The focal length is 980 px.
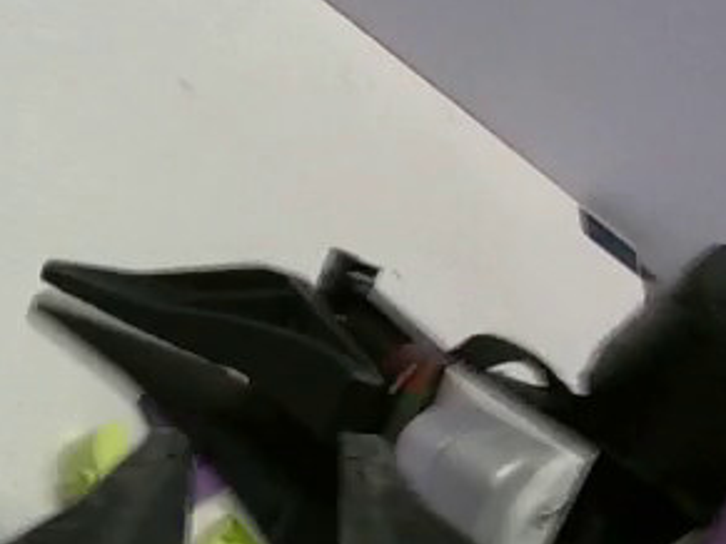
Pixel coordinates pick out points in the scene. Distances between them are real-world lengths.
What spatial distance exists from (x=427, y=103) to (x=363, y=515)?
2.497 feet

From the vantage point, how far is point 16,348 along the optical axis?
468mm

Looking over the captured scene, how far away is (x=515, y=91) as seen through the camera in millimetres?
879

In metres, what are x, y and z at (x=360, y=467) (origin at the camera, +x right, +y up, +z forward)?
(0.000, -0.026, 0.128)

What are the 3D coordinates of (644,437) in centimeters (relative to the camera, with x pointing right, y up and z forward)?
(7.9, -4.7, 27.9)

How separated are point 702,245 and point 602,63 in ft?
1.017

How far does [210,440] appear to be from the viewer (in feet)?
0.890

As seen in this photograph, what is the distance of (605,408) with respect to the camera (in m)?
0.289

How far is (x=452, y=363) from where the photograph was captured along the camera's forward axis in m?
0.254

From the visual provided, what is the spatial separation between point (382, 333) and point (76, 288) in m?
0.095

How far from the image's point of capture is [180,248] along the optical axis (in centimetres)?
57.5

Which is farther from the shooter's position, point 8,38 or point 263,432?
point 8,38

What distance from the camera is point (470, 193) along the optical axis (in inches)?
33.38

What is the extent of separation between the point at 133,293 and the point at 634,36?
0.636 metres

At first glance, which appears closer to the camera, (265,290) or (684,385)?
(684,385)

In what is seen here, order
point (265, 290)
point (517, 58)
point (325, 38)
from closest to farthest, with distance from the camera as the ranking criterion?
1. point (265, 290)
2. point (325, 38)
3. point (517, 58)

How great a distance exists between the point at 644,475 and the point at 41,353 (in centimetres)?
30.9

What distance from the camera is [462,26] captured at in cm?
81.5

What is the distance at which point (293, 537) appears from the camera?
254 mm

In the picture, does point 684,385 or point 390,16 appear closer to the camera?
point 684,385

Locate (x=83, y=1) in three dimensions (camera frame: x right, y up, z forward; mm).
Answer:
(-168, 162, 591)

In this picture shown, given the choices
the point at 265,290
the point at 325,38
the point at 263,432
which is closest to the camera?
the point at 263,432

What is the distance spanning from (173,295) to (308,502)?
0.293 ft
